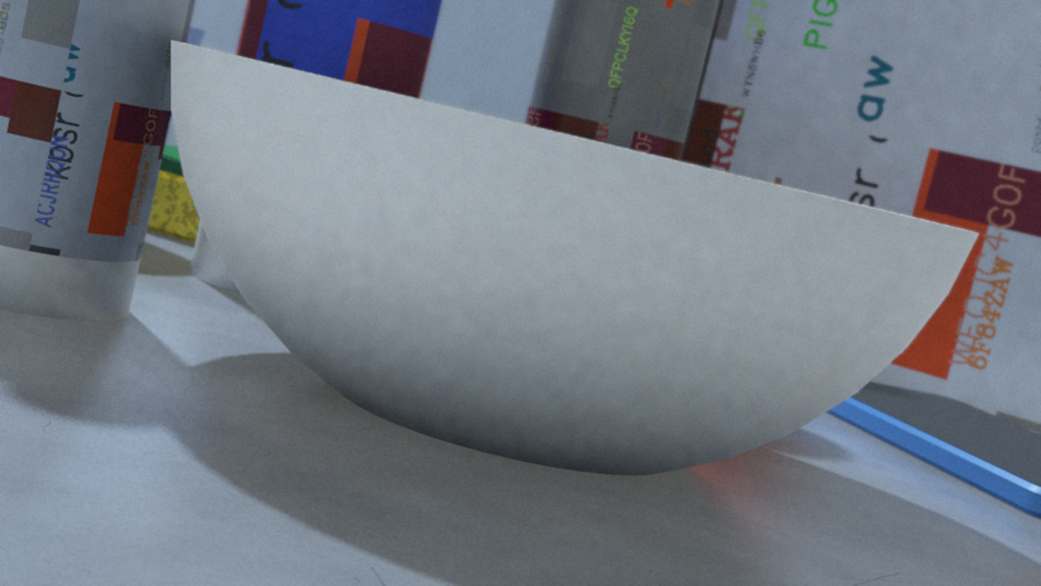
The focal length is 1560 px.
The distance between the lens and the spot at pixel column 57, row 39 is 36.1 centimeters.
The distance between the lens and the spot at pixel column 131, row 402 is 30.7 centimeters.
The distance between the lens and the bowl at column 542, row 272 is 28.7 centimeters.
